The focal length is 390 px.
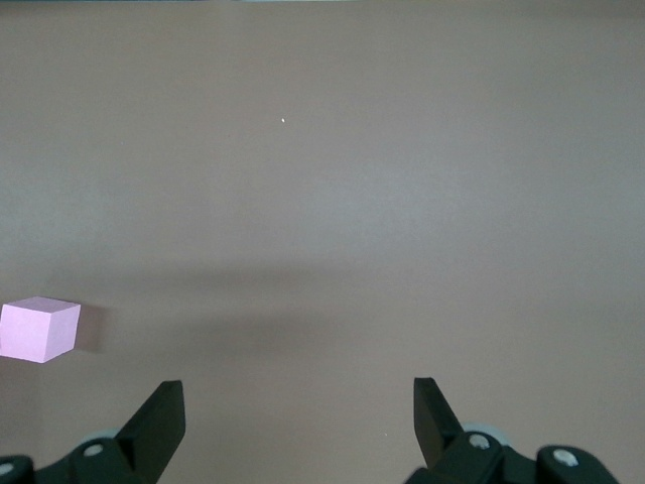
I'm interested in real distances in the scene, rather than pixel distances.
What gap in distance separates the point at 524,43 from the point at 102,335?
699 mm

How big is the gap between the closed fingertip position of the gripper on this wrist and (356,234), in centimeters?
37.6

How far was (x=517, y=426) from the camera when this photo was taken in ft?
1.760

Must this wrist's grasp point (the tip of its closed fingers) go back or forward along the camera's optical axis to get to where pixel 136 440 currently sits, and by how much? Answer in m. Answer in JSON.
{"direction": "back", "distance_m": 0.050}

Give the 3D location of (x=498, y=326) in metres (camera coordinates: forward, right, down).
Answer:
(0.533, 0.238, 0.113)

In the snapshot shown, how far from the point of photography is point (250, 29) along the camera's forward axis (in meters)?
0.522

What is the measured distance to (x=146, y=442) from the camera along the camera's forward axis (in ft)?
0.388

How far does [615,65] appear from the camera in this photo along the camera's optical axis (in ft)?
1.716

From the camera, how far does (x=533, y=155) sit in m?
0.527

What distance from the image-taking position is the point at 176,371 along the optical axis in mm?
532

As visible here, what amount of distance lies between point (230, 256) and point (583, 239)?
48.2cm

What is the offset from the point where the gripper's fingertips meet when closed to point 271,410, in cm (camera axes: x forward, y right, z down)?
(37.0, -6.2, 17.0)

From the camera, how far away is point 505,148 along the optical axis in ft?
1.727

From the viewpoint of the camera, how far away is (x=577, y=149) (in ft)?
1.727

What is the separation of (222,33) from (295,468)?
23.73 inches

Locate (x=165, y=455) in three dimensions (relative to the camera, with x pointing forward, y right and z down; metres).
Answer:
(0.132, -0.054, 0.072)

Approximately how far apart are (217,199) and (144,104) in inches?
6.37

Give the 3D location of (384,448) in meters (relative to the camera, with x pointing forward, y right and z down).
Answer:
(0.537, 0.083, 0.283)

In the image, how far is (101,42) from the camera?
52.2 centimetres

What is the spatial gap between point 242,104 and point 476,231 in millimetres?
360

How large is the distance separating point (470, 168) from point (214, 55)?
1.240 ft

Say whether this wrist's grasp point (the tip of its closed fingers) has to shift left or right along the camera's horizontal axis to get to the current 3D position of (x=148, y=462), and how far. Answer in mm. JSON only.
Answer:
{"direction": "left", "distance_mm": 44}
